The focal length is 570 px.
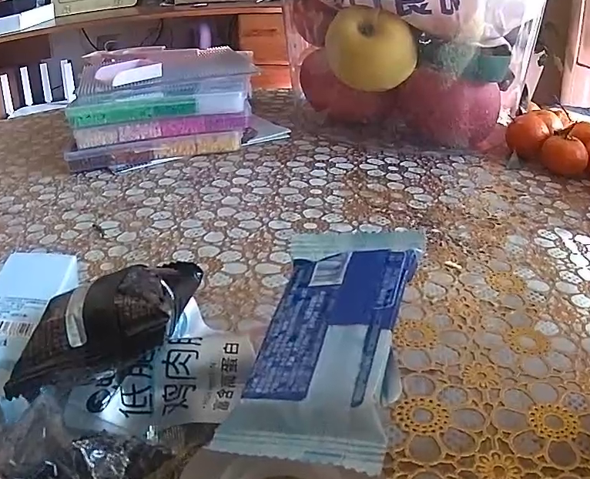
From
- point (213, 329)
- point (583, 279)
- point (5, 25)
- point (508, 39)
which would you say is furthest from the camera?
point (5, 25)

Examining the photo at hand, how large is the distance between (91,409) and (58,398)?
1.0cm

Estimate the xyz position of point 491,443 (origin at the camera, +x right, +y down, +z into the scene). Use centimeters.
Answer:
(6.6, 6.6, 17.5)

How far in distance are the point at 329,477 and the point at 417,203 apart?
0.216 metres

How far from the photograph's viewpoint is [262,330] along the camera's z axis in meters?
0.228

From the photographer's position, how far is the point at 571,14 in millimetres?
1397

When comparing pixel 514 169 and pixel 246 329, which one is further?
pixel 514 169

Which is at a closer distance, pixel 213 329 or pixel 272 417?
pixel 272 417

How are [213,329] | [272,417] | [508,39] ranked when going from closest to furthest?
[272,417]
[213,329]
[508,39]

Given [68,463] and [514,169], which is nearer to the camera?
[68,463]

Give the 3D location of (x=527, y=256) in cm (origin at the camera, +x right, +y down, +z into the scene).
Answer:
(12.1, 0.5, 28.5)

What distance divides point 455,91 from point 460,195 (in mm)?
96

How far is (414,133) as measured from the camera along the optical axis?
42.7cm

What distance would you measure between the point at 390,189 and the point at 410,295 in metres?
0.120

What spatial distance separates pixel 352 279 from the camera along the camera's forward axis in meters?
0.190

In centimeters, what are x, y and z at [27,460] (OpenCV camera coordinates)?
(-7.1, 5.4, 13.0)

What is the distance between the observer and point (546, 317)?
0.237m

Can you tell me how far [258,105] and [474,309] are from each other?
1.095ft

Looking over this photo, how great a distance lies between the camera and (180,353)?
18.8 cm

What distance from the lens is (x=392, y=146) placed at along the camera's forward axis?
0.425 meters

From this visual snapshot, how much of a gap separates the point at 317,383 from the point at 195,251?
0.149 meters

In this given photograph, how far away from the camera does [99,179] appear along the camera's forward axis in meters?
0.384

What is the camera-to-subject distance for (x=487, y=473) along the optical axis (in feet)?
0.536
